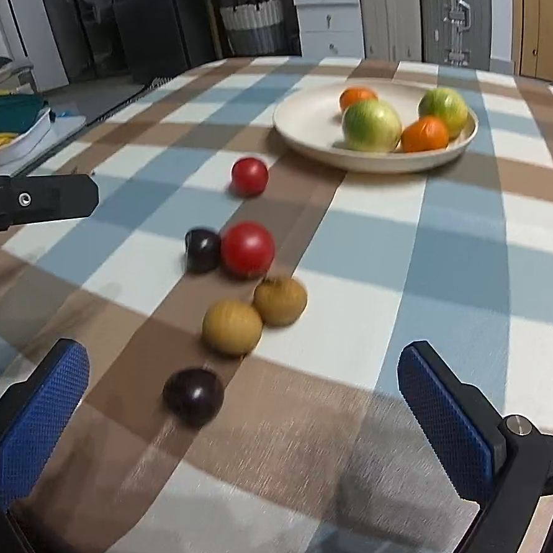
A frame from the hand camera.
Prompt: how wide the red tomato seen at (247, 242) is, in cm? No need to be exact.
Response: 3cm.

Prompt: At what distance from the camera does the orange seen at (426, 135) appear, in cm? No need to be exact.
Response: 27cm.

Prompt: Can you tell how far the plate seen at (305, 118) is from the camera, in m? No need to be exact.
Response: 0.38m.

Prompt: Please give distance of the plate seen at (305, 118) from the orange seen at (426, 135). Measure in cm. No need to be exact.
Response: 14cm.

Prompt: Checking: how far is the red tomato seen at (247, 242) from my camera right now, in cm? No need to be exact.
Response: 21cm.

